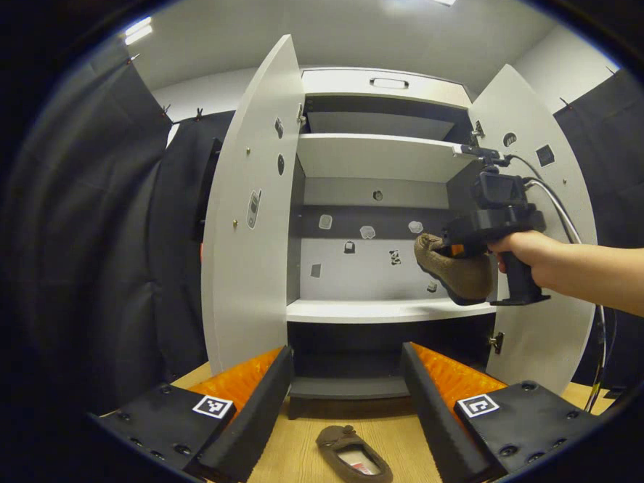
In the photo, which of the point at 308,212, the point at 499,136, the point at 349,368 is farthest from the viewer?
the point at 308,212

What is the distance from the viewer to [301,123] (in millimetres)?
578

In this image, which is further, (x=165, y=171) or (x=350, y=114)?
(x=165, y=171)

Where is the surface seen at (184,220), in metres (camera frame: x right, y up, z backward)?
(-0.658, 0.114, -0.972)

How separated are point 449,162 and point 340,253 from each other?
0.50 m

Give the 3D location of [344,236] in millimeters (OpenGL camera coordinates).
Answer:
(76, 20, -791)

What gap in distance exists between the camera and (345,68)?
0.59 m

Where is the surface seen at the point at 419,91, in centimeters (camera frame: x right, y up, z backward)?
(28.6, 54.0, -53.8)

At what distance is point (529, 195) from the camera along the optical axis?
316 mm

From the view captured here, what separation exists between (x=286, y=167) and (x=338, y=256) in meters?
0.42

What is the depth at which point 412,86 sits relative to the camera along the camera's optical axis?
1.785 ft

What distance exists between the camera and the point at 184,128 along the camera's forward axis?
101.5 centimetres

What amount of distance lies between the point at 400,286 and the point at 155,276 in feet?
3.38

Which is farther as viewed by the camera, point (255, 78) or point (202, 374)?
point (202, 374)

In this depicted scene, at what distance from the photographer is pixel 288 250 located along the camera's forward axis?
600 millimetres

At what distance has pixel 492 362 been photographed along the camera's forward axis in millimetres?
382

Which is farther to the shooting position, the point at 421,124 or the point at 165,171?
the point at 165,171

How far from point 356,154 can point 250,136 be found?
0.44m

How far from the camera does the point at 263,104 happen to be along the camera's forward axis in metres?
0.30

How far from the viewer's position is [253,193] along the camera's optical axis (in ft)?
1.03

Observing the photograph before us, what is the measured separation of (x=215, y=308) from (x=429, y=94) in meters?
0.81

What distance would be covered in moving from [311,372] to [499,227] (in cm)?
57.4

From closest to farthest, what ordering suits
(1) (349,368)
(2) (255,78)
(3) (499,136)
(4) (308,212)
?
(2) (255,78) < (3) (499,136) < (1) (349,368) < (4) (308,212)
